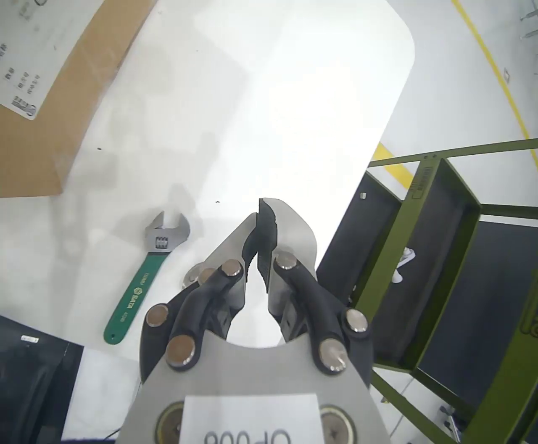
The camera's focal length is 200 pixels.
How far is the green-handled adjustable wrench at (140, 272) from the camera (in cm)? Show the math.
Physical size ≈ 12.7 cm
Endpoints: (104, 330), (169, 228)
Apparent size = √((169 - 104)² + (330 - 228)²) = 121 px
Distance = focal length × physical size / apparent size = 200 × 12.7 / 121 = 21.0 cm
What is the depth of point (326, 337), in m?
0.062
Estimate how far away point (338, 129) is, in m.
0.269
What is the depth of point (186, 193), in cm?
22.0
